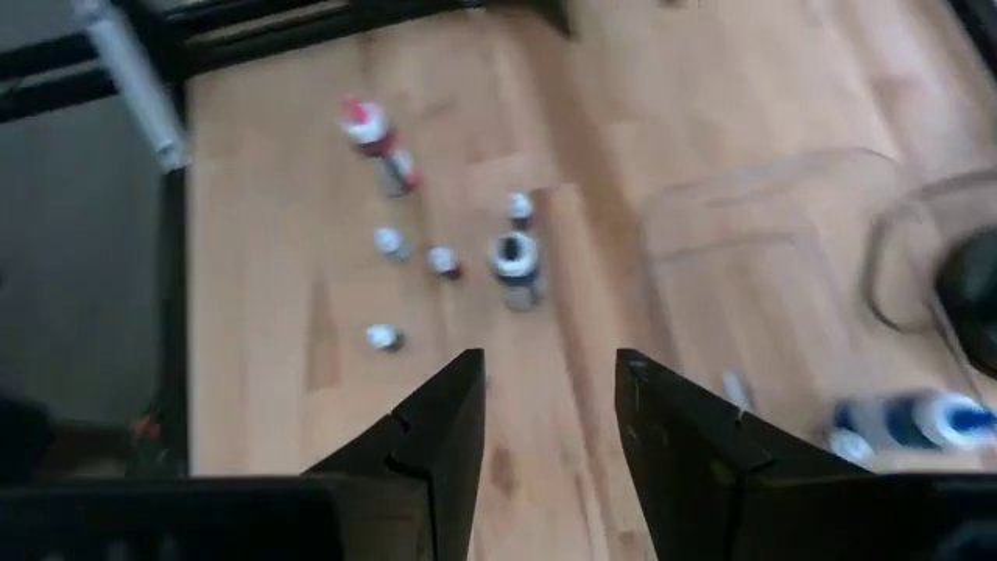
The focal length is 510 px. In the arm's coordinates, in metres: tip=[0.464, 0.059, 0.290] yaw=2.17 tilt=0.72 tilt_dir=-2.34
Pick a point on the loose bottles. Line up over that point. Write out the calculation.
Loose bottles: pixel (514, 256)
Where the gripper would land: (585, 434)
Gap right in the image ~ -0.039 m
Gap up in the image ~ 0.108 m
Image right, in the arm's axes = (cos(yaw), sin(yaw)) = (cos(2.17), sin(2.17)) = (-0.564, 0.826)
Image up, in the arm's axes = (-sin(yaw), cos(yaw)) = (-0.826, -0.564)
Move = gap right * image right + gap up * image up = -0.039 * (-0.564, 0.826) + 0.108 * (-0.826, -0.564) = (-0.067, -0.093) m
Target = tip + move = (0.464, 0.059) + (-0.067, -0.093) = (0.397, -0.034) m
Distance to move = sqrt((-0.067)**2 + (-0.093)**2) = 0.115 m
Lined up before moving (within 0.02 m)? 0.115 >= 0.02, so no
